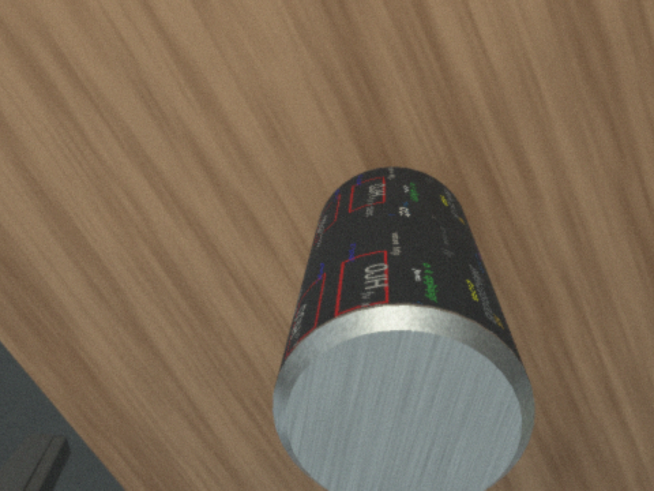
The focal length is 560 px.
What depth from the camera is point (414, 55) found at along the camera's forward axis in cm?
21.9

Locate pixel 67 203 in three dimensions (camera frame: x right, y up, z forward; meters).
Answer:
(-0.120, 0.019, 0.258)

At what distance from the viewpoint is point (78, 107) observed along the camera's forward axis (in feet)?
0.78

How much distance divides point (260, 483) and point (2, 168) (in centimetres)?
21.5

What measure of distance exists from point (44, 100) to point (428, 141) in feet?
0.54

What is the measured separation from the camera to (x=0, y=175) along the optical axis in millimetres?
254

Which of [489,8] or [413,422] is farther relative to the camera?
[489,8]

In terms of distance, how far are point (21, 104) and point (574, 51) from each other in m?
0.23

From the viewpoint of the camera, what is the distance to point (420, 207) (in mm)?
191

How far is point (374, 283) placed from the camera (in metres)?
0.14

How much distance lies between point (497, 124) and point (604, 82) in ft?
0.14

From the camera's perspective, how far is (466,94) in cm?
22.3

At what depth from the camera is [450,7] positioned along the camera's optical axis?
21.1 cm

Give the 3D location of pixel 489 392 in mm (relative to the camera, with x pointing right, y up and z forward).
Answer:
(38, -35, 133)

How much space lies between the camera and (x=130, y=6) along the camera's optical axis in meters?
0.22

